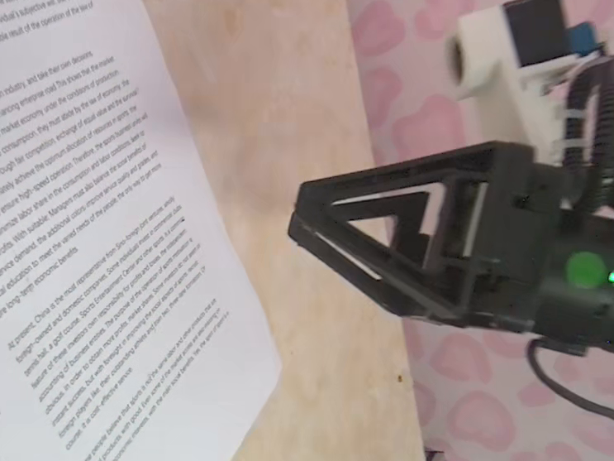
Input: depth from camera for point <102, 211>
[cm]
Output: 27.1 centimeters
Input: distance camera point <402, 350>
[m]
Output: 0.640 meters
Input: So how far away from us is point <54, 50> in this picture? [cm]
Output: 26.2 centimeters
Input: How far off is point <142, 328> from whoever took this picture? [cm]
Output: 28.3 centimeters
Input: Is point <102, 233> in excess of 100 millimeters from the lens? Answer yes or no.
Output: yes
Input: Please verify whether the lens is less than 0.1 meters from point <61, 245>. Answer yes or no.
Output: no
